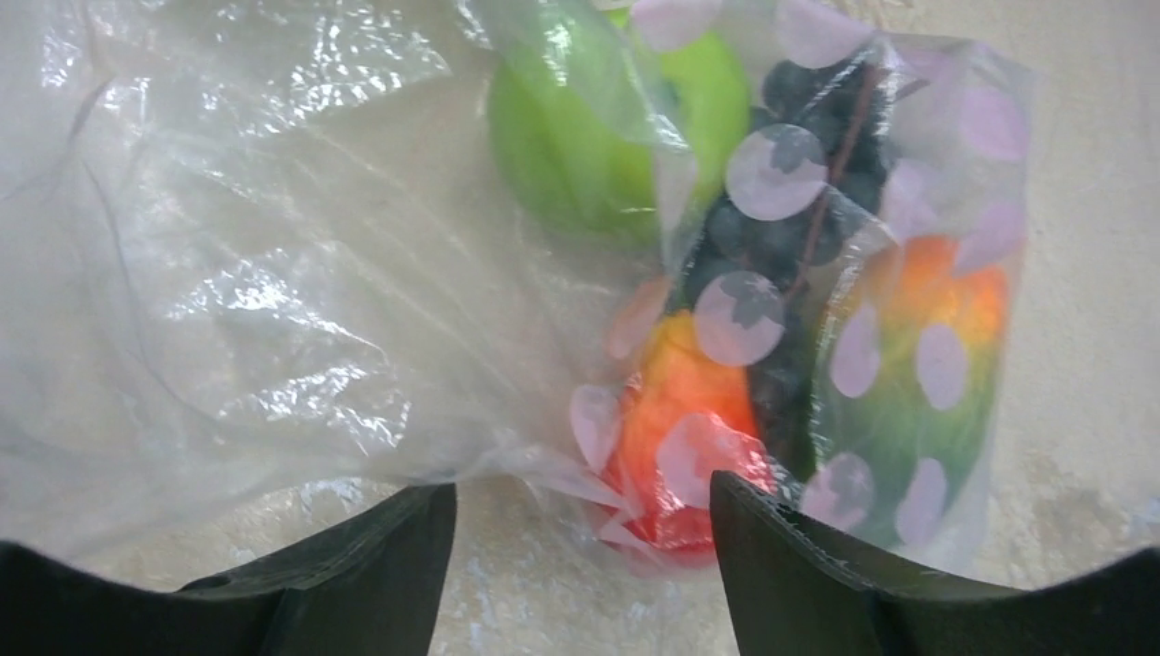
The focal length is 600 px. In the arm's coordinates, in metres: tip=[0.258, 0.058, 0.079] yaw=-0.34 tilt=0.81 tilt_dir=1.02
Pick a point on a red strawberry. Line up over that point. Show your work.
Red strawberry: pixel (677, 438)
Spot straight below the gripper: (563, 466)
Offset right in the image ≈ 0.028 m
Offset up in the image ≈ 0.009 m
Image right, in the arm's axes = (cos(yaw), sin(yaw)) = (cos(-0.34), sin(-0.34)) = (0.943, -0.333)
Image up, in the arm's axes = (-sin(yaw), cos(yaw)) = (0.333, 0.943)
Move = offset right · image right + offset up · image up = 0.028 · (0.943, -0.333) + 0.009 · (0.333, 0.943) = (0.029, -0.001) m
New position = tip + move = (0.258, 0.058) + (0.029, -0.001) = (0.287, 0.057) m
Distance to move = √(0.029² + (-0.001)²) = 0.029 m
Lined up already (within 0.02 m)? 0.029 ≥ 0.02, so no
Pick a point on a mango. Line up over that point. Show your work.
Mango: pixel (930, 369)
Spot straight below the gripper: (563, 466)
Offset right in the image ≈ 0.103 m
Offset up in the image ≈ 0.027 m
Image right, in the arm's axes = (cos(yaw), sin(yaw)) = (cos(-0.34), sin(-0.34)) = (0.943, -0.333)
Image up, in the arm's axes = (-sin(yaw), cos(yaw)) = (0.333, 0.943)
Move = offset right · image right + offset up · image up = 0.103 · (0.943, -0.333) + 0.027 · (0.333, 0.943) = (0.106, -0.009) m
New position = tip + move = (0.258, 0.058) + (0.106, -0.009) = (0.364, 0.049) m
Distance to move = √(0.106² + (-0.009)²) = 0.106 m
Lined up already (within 0.02 m)? 0.106 ≥ 0.02, so no
